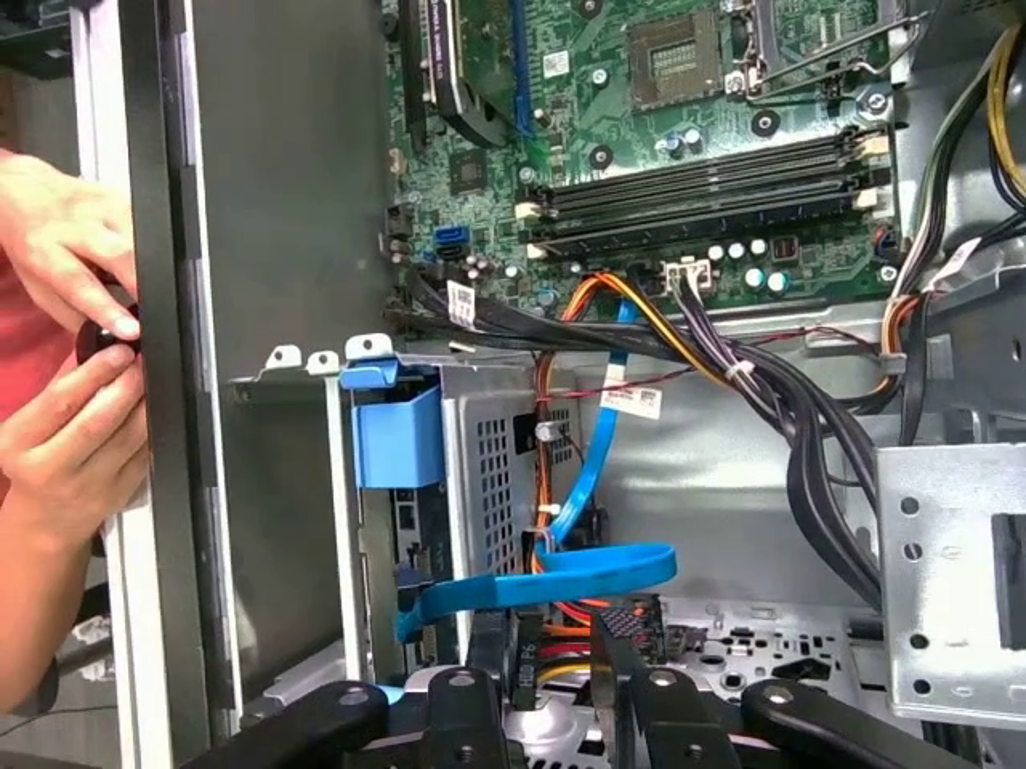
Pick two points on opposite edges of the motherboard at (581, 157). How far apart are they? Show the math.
Actual size ~ 24.7 cm
Endpoints: (390, 157), (892, 157)
Size in pixels = 892 - 390 = 502 px
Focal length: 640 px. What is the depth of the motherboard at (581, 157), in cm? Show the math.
Distance from the camera = focal length * actual size / size in pixels = 640 * 24.7 / 502 = 31.5 cm
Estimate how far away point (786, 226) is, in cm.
27.9
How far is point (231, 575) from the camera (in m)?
0.216
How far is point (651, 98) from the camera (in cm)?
30.2
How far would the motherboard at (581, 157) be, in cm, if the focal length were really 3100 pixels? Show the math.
Distance from the camera = focal length * actual size / size in pixels = 3100 * 24.7 / 502 = 152.5 cm
